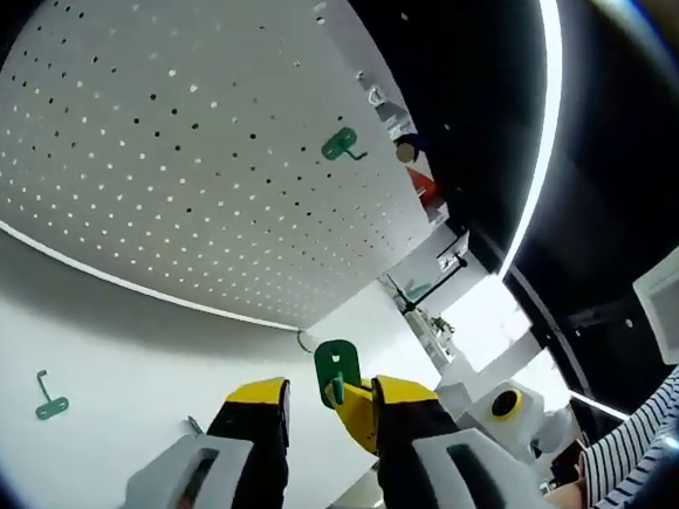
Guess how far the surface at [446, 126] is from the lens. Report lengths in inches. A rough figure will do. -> 110 in
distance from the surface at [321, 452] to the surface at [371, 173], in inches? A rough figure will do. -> 18 in
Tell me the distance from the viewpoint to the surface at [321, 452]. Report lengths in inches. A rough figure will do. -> 13 in
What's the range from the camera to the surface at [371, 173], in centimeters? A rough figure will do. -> 31 cm
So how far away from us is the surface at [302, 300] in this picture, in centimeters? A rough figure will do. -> 46 cm
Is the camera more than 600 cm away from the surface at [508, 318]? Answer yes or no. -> no
